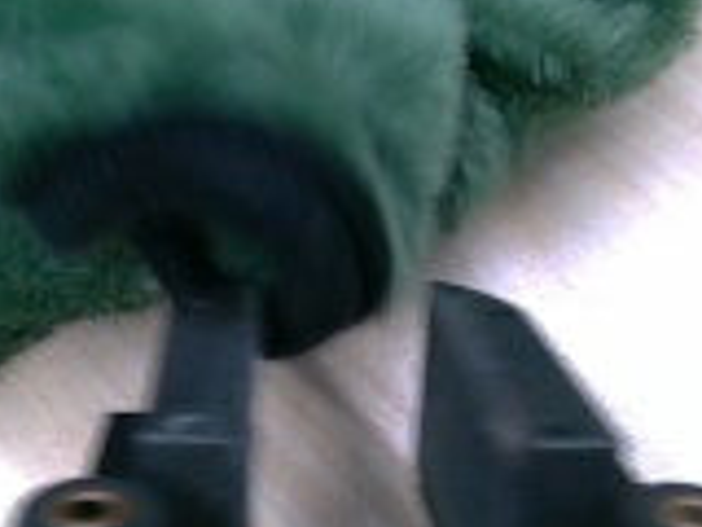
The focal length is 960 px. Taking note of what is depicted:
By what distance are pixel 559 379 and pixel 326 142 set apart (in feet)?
0.101

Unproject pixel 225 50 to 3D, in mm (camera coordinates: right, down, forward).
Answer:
(-12, -20, 91)

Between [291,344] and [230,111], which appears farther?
[291,344]

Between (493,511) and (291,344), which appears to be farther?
(291,344)

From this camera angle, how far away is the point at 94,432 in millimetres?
127

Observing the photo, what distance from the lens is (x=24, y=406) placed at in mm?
128

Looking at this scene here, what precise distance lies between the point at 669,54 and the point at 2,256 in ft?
0.283

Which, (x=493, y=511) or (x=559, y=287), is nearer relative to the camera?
(x=493, y=511)

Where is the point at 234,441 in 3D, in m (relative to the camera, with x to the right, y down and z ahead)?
(-0.009, 0.014, 0.072)

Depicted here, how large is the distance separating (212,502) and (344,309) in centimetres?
3.1

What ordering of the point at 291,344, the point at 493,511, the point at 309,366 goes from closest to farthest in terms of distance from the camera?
the point at 493,511
the point at 291,344
the point at 309,366

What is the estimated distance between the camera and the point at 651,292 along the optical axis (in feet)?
0.448

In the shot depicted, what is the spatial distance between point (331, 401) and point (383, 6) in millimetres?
56

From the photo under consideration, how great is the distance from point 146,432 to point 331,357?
0.062 metres

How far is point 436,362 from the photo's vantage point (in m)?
0.094

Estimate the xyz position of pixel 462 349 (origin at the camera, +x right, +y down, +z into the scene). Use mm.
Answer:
(10, 8, 88)

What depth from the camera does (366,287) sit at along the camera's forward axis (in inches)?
3.87

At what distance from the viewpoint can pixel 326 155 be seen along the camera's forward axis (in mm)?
92

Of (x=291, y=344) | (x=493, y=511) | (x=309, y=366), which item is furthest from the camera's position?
(x=309, y=366)

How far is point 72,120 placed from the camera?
0.292ft

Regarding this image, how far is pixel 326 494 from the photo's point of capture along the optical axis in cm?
12.4

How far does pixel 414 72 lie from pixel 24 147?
3.9 cm

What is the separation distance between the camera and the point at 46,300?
0.113 m
